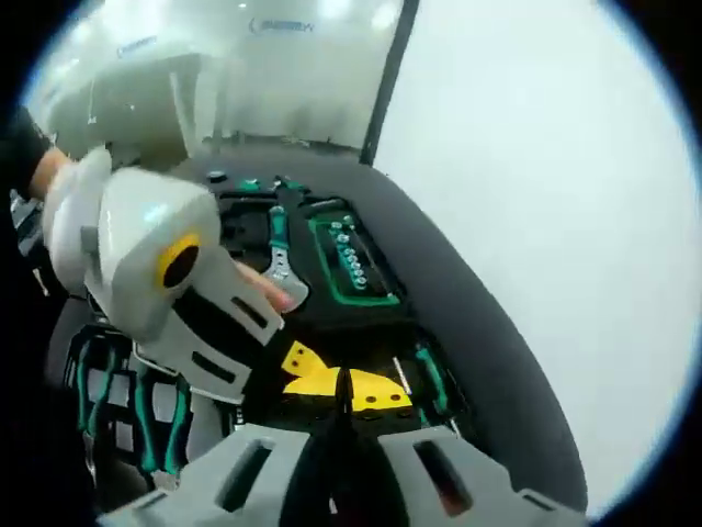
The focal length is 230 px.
Range to the surface at (385, 254)?
1: 12.1 inches 2: 8.0 inches 3: 5.3 inches
-> 1
what is distance of the surface at (330, 410) to the camera
1: 5.6 inches 2: 2.7 inches
-> 2
Could you estimate how far the surface at (388, 294) is from the camera?
1: 10.0 inches 2: 6.1 inches 3: 3.8 inches
-> 1
Please identify which of the surface at (314, 181) and the surface at (222, 385) is nearest the camera.
1: the surface at (222, 385) 2: the surface at (314, 181)
-> 1
39 inches — is the surface at (240, 168) closer than that to the camera?
1: Yes 2: No
-> 1
Let me know the depth of the surface at (429, 312).
1: 10.3 inches 2: 22.1 inches 3: 4.8 inches
-> 1
